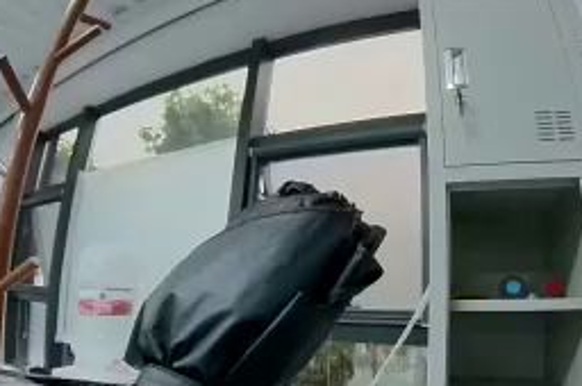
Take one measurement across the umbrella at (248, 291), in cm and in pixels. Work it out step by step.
Real size ≈ 7.9 cm
Edges: (197, 248), (317, 350)
Size in the image = √((317 - 197)² + (350 - 248)²) = 157 px
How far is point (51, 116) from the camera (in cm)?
248.4
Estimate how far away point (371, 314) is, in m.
1.446
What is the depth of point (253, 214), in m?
0.179
